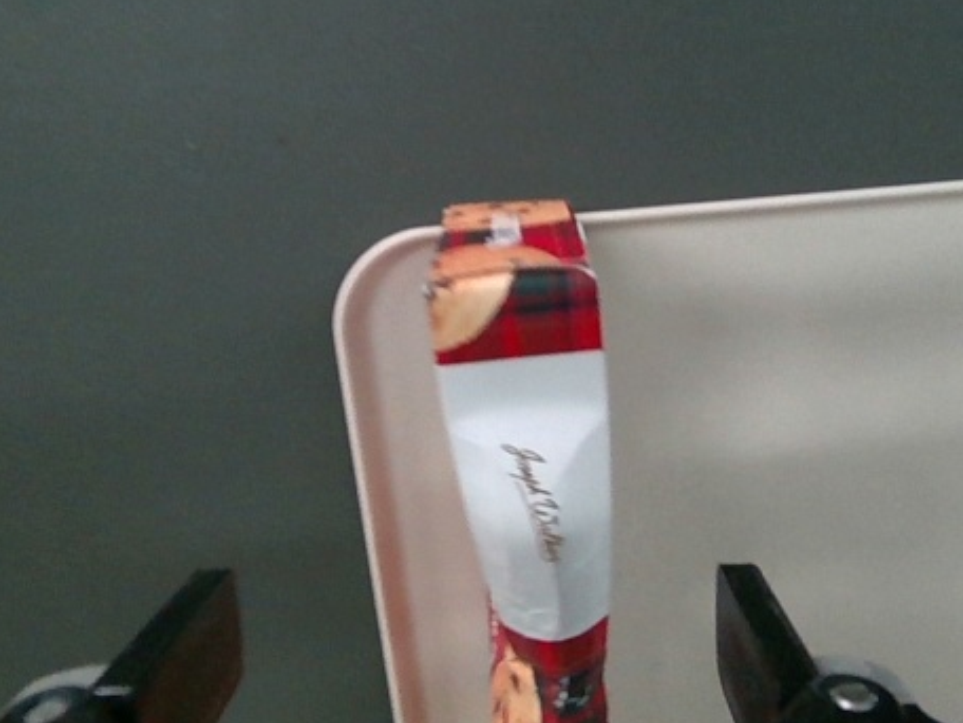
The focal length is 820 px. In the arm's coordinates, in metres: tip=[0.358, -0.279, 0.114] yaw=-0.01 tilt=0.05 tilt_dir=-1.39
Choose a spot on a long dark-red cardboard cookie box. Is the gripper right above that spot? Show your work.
Long dark-red cardboard cookie box: pixel (533, 527)
Where the gripper would land: (475, 528)
Offset right in the image ≈ 0.013 m
Offset up in the image ≈ 0.002 m
Image right, in the arm's axes = (cos(yaw), sin(yaw)) = (cos(-0.01), sin(-0.01)) = (1.000, -0.010)
Image up, in the arm's axes = (-sin(yaw), cos(yaw)) = (0.010, 1.000)
Move = offset right · image right + offset up · image up = 0.013 · (1.000, -0.010) + 0.002 · (0.010, 1.000) = (0.013, 0.002) m
Target = tip + move = (0.358, -0.279) + (0.013, 0.002) = (0.371, -0.277) m
Length of the move = √(0.013² + 0.002²) = 0.013 m
Lined up (within 0.02 m)? 0.013 < 0.02, so yes
